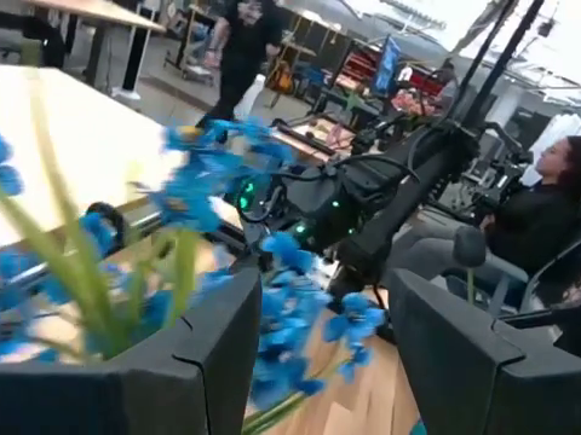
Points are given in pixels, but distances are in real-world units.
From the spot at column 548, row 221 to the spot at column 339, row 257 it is 159 centimetres.
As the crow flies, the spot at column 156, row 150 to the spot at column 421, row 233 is 161 centimetres.
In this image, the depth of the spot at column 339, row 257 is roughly 72 centimetres.
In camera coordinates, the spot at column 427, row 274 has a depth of 211 centimetres.
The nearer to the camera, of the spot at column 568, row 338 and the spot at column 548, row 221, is the spot at column 568, row 338.
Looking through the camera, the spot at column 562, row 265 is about 188 centimetres away.
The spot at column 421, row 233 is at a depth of 221 centimetres.
